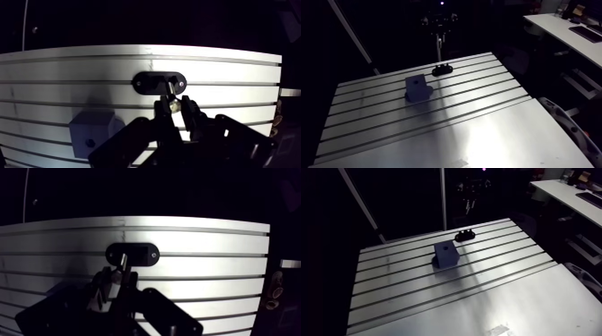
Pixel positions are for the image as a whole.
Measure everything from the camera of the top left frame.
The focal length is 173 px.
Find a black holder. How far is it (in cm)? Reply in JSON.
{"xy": [150, 83], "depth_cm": 32.1}
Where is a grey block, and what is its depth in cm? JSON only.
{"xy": [91, 127], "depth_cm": 28.0}
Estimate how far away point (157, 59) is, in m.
0.33
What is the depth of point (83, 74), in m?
0.33
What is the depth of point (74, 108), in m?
0.35
